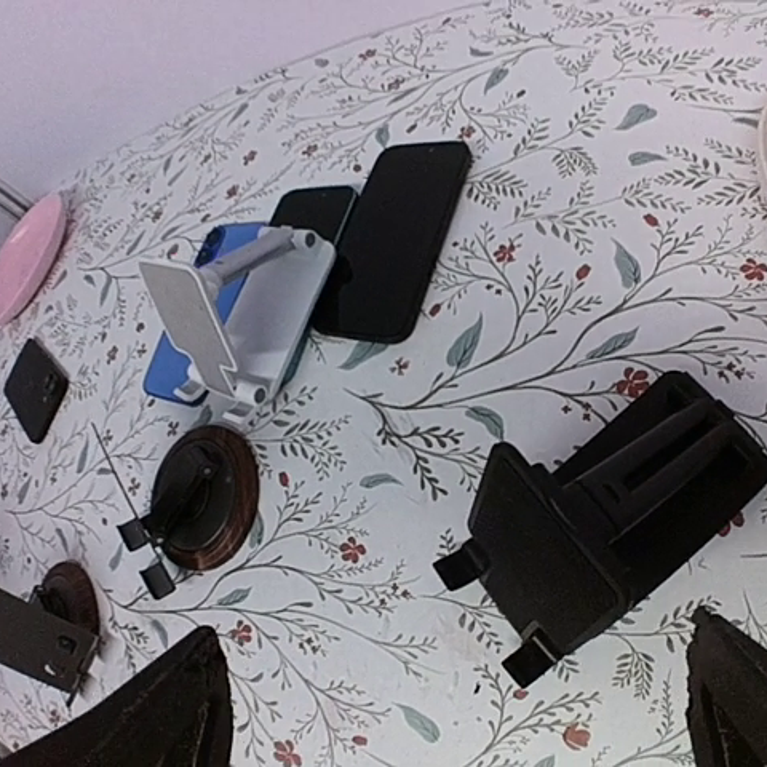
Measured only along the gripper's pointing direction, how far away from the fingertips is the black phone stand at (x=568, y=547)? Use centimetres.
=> 6.0 cm
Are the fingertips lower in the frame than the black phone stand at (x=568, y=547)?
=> yes
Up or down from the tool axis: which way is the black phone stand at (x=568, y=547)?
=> down
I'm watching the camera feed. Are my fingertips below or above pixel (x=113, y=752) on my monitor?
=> above
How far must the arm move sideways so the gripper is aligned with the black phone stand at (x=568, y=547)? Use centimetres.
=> 3.5 cm right
